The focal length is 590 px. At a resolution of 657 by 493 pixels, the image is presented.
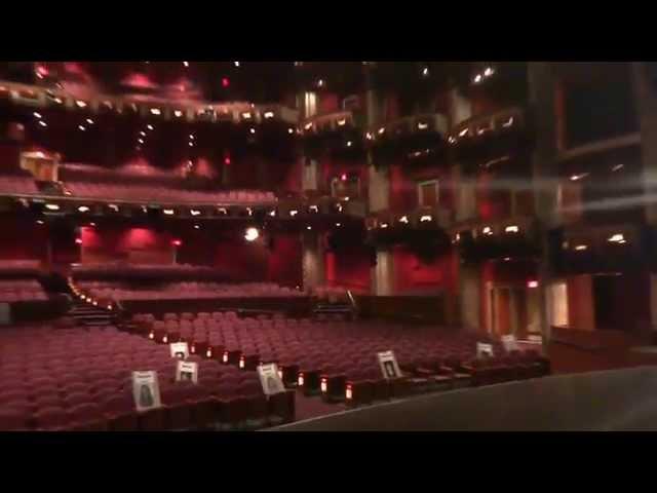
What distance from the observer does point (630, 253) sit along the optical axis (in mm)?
8242

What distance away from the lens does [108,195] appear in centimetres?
1416

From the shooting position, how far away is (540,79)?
33.0ft

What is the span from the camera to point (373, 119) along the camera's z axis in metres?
14.3

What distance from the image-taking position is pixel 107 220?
14695 mm

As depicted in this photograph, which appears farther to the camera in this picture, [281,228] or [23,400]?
[281,228]

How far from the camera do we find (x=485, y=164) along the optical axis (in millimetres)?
11484

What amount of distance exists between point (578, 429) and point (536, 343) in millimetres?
6536

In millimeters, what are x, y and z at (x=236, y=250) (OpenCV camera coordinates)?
(-2548, 100, 16344)

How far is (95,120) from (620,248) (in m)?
12.2

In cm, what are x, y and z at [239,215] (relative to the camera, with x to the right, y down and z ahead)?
(-217, -77, 1441)

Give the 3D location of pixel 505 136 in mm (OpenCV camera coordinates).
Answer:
(3137, -1955, 10438)

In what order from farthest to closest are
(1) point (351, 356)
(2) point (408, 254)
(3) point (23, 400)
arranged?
(2) point (408, 254) > (1) point (351, 356) > (3) point (23, 400)

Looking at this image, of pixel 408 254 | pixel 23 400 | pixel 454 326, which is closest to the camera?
pixel 23 400

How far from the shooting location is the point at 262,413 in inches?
196

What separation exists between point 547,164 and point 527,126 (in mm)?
741

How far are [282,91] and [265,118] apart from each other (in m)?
1.97

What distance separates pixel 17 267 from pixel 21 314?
3156 mm

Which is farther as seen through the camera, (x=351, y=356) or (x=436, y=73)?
(x=436, y=73)

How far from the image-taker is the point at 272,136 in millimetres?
16125

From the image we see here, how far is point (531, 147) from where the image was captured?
1023 cm

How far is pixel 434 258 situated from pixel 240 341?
6440 mm
